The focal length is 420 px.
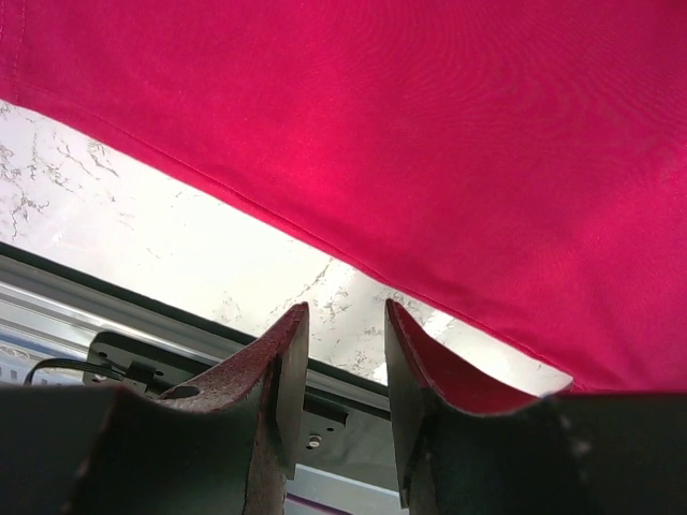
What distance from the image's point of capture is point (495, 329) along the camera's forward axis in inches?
10.32

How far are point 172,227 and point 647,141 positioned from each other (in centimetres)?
23.3

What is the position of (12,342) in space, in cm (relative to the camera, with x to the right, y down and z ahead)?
(-24.7, 6.1, 30.5)

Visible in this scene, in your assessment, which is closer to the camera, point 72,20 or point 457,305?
point 72,20

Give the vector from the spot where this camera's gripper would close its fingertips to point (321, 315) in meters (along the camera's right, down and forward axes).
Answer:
(-0.016, 0.018, 0.120)

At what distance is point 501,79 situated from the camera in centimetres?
16.7

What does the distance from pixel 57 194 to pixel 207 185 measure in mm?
85

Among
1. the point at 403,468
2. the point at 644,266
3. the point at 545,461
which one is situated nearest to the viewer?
the point at 545,461

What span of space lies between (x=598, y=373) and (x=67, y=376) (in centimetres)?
39.2

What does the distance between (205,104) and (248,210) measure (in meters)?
0.06

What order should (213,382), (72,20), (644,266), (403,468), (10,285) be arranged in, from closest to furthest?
1. (213,382)
2. (403,468)
3. (72,20)
4. (644,266)
5. (10,285)

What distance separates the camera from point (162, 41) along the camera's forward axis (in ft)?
0.54

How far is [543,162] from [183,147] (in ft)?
0.54

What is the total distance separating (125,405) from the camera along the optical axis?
0.04m

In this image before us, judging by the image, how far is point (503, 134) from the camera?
182 mm

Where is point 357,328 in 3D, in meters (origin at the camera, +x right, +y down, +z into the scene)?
(0.005, 0.046, 0.277)

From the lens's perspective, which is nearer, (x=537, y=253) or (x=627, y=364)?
(x=537, y=253)

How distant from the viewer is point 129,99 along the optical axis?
0.18 metres

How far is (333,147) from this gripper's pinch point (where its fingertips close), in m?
0.08

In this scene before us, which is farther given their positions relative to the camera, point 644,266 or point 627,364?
point 627,364

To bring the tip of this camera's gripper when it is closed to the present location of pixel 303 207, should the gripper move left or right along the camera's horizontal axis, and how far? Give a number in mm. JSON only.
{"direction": "left", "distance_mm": 22}

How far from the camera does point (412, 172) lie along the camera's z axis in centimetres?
19.6

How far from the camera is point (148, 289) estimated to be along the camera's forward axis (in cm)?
26.2

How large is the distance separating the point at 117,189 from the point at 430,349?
0.19 m

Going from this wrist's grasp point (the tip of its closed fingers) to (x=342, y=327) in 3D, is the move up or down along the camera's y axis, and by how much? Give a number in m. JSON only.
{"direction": "down", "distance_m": 0.026}

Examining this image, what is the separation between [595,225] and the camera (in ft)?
0.69

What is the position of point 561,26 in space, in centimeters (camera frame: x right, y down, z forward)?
(7.8, -8.5, 15.3)
